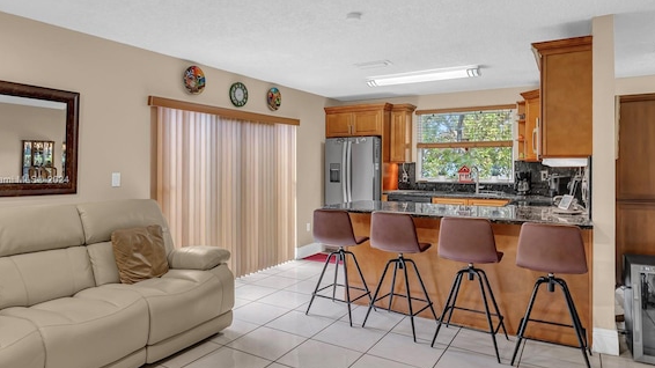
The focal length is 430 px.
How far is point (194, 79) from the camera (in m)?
4.531
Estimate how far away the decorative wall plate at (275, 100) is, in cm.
569.5
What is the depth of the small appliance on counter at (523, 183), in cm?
587.5
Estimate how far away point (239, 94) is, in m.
5.133
